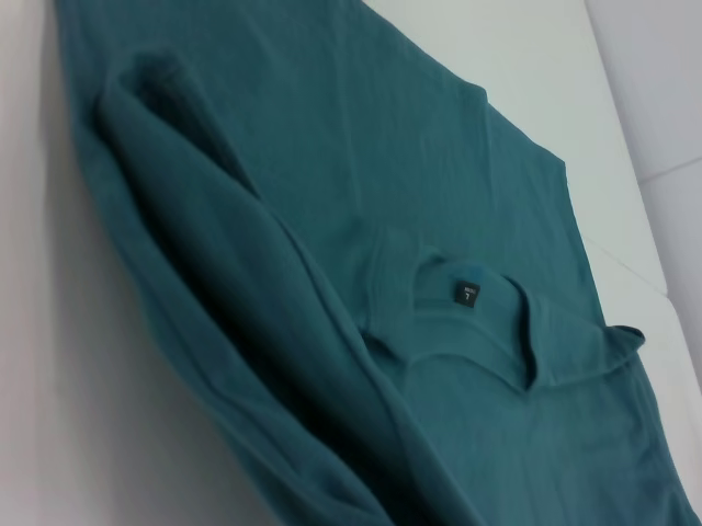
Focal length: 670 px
Query: Which has more distance from the camera: pixel (674, 287) or pixel (224, 230)?
Result: pixel (674, 287)
Query: From where the camera is, is pixel (156, 141) the more distant one compared to pixel (339, 191)? Answer yes or no.
Result: no
Query: Which one's further back, pixel (233, 35) or pixel (500, 352)?
Result: pixel (500, 352)
Query: I'd like the distance from the camera to pixel (444, 57). Give it in inches.
Result: 21.8 inches
Query: Give an estimate of the distance between pixel (674, 287) and pixel (224, 230). Give it in inches.
Result: 32.8 inches
